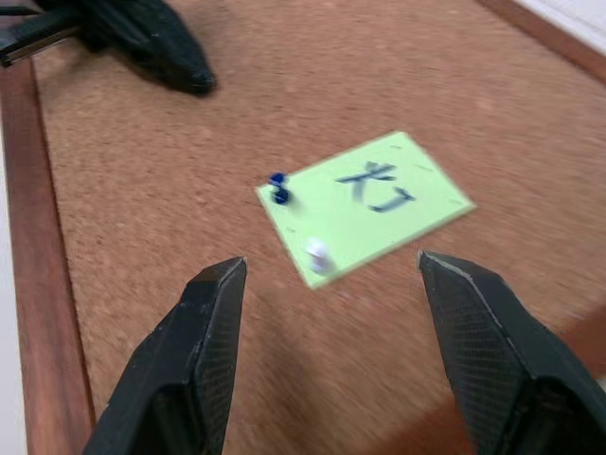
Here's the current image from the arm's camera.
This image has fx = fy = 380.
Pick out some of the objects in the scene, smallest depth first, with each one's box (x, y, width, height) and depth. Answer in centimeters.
white push pin: [305, 238, 26, 36]; 13.7 cm
blue push pin: [269, 173, 21, 32]; 15.1 cm
light green paper note: [257, 132, 217, 156]; 15.2 cm
brown cork board: [36, 0, 570, 454]; 15.9 cm

